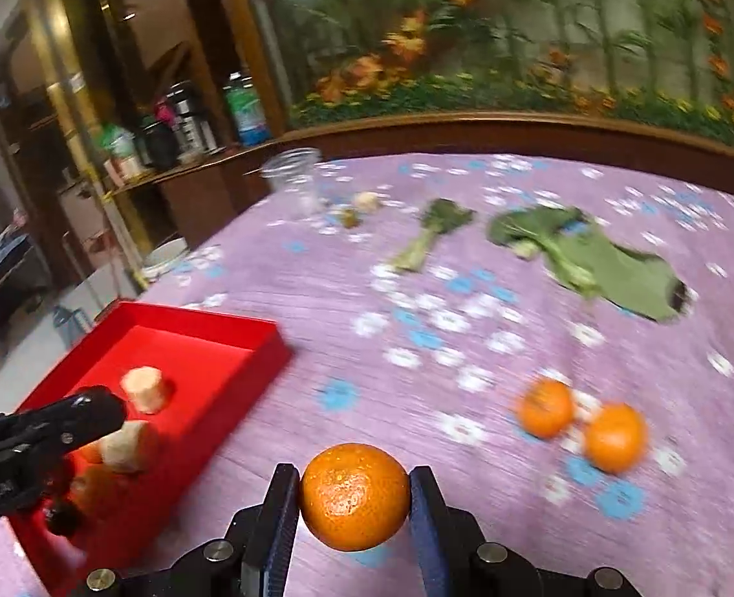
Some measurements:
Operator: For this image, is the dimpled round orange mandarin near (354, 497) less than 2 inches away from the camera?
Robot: No
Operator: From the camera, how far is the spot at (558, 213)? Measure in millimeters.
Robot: Around 369 millimeters
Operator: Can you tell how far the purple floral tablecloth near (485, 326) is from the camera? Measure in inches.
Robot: Around 11.0 inches
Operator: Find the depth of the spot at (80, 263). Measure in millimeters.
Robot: Around 3017 millimeters
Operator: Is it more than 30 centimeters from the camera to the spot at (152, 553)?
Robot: No
